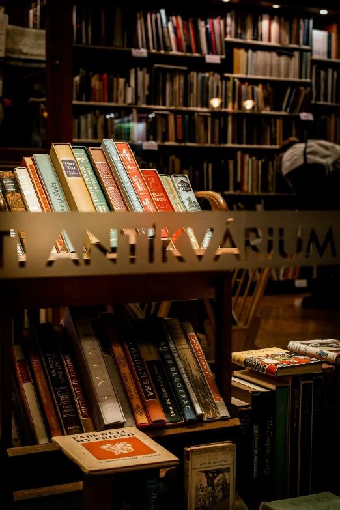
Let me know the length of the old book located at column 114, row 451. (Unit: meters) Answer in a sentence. Measured along its longest side, the old book located at column 114, row 451 is about 0.19 m.
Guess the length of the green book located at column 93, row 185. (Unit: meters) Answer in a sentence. The real-world length of the green book located at column 93, row 185 comes to approximately 0.19 m.
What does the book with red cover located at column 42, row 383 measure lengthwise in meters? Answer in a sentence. Judging from the image, the book with red cover located at column 42, row 383 is about 0.19 m long.
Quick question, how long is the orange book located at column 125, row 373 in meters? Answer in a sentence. Based on the photo, the length of the orange book located at column 125, row 373 is estimated at 0.21 m.
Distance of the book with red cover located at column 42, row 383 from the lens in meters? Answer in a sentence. In camera coordinates, the book with red cover located at column 42, row 383 has a depth of 1.64 m.
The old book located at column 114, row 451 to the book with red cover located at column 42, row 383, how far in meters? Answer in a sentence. Going straight from the old book located at column 114, row 451 to the book with red cover located at column 42, row 383 covers 0.24 m.
